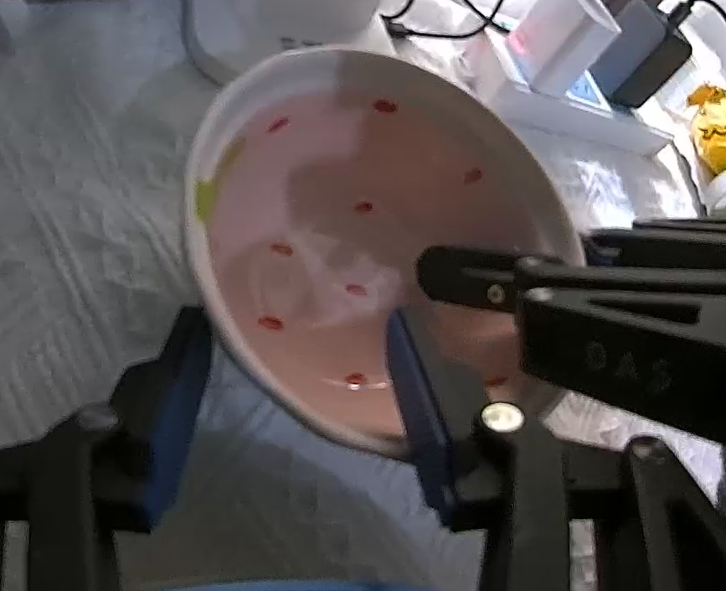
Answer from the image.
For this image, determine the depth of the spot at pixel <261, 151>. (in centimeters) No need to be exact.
15 centimeters
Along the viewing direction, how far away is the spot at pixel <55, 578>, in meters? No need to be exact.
0.05 meters
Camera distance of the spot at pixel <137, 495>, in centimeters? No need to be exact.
7 centimeters
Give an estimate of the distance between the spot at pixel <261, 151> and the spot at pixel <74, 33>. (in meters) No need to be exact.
0.10 meters
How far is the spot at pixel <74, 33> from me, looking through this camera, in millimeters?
161 millimeters
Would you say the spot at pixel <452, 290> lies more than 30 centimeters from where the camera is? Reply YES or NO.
NO
